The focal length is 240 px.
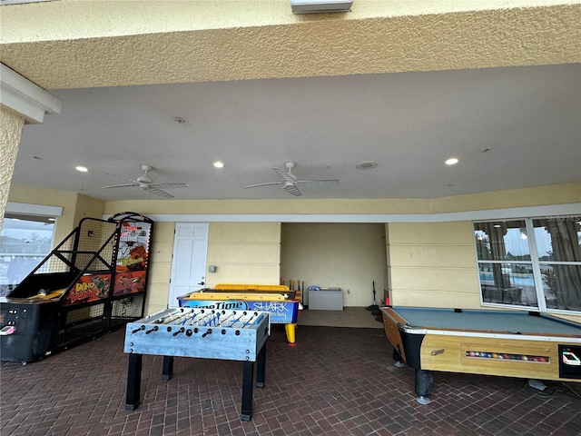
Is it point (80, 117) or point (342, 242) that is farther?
point (342, 242)

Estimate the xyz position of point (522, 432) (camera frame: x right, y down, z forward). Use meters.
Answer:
(2.16, 2.00, 2.22)

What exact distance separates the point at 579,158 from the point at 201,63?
15.0ft

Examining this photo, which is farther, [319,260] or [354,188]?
[319,260]

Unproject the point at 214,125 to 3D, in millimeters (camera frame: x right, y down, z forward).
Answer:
(-788, -958, 2482)

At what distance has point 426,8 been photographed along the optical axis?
900 millimetres

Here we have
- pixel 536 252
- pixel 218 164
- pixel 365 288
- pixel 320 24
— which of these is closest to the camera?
pixel 320 24

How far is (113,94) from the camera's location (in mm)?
2025

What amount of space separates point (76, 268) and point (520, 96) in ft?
22.9

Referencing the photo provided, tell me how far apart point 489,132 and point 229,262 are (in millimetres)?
5030

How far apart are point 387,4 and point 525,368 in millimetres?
3470

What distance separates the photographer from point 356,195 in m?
5.23

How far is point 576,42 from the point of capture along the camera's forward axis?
3.24 ft

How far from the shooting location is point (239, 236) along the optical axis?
5.63 m

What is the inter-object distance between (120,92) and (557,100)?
3670 millimetres

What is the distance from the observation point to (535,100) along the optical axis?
2.02 metres

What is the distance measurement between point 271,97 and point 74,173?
395 cm

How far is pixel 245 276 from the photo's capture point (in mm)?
5461

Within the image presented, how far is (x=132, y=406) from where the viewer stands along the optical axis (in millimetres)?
2412

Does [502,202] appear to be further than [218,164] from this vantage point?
Yes

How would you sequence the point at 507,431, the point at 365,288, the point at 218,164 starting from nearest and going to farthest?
the point at 507,431 → the point at 218,164 → the point at 365,288

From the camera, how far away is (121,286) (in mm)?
4934

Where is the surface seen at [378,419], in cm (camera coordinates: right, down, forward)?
(87, 200, 238)
